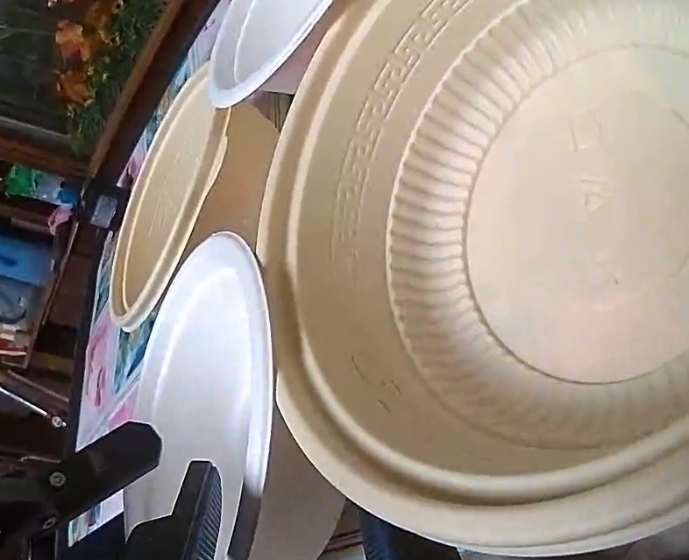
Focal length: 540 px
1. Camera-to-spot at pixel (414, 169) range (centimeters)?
15.2cm
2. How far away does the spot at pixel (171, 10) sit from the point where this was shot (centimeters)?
112.3cm
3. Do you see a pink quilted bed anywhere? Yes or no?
no
